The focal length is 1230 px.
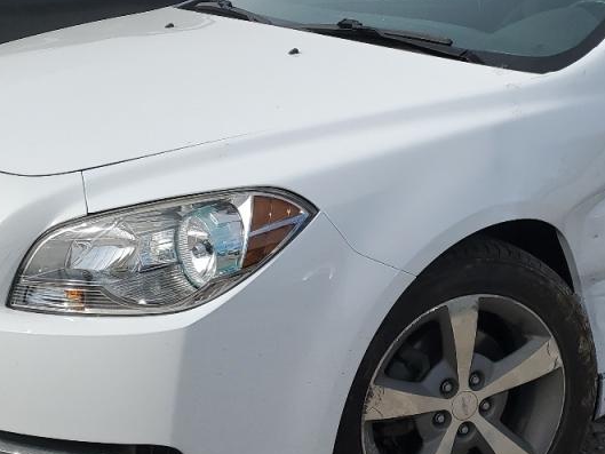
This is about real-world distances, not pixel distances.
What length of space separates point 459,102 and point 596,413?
0.91 metres

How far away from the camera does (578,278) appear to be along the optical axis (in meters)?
3.05

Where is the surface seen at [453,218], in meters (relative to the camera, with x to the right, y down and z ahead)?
(0.34, -0.02, 2.72)

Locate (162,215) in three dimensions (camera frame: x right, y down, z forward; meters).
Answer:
(-0.28, -0.02, 2.55)

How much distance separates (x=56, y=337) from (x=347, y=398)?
61 centimetres

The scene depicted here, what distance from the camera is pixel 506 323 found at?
9.69ft

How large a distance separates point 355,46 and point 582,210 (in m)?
0.80

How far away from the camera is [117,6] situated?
7.21m

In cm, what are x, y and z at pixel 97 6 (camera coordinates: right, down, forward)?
(-114, -125, 715)

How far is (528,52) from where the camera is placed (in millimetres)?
3184

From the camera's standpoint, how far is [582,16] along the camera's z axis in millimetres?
3279

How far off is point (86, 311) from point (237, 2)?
1841mm

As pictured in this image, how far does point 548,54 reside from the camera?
3150 millimetres

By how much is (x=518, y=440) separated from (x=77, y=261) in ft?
3.84

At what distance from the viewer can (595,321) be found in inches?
123

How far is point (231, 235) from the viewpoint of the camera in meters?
2.54

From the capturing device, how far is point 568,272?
3069 millimetres
